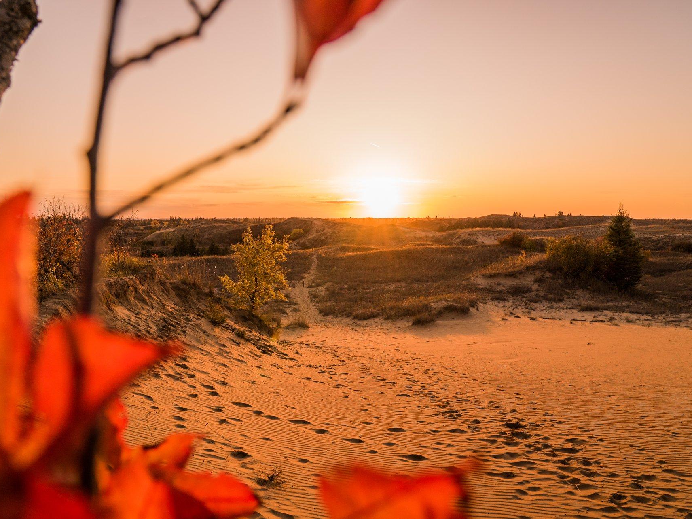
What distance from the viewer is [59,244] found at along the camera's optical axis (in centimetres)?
742

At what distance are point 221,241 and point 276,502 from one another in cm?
4856

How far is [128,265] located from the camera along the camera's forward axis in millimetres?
9699

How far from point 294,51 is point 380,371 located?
1084 centimetres

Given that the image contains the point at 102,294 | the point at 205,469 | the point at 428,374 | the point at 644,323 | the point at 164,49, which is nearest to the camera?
the point at 164,49

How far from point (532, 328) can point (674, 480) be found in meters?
12.0

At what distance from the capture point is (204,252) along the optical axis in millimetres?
37055

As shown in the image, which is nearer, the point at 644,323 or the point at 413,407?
the point at 413,407

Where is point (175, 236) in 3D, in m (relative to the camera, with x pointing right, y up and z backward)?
(-19.36, 2.61, -48.72)

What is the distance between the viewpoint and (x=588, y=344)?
1321 cm

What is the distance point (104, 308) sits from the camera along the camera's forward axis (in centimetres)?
687

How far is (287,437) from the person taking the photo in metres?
5.47

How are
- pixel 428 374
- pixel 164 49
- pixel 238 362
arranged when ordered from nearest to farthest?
pixel 164 49 → pixel 238 362 → pixel 428 374

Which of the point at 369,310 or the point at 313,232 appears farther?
the point at 313,232

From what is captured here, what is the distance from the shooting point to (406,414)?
729 cm

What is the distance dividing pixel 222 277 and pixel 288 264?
15.1 metres

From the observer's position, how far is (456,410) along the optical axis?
763 cm

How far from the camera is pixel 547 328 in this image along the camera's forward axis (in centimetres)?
1607

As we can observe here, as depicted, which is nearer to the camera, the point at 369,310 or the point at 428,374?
the point at 428,374

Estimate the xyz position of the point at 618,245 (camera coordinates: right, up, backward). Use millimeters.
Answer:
(13277, 666, -21550)

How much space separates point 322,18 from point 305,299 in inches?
899

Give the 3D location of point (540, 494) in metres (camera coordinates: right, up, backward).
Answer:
(1.99, -2.41, -4.51)

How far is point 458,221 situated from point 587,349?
48.9 meters
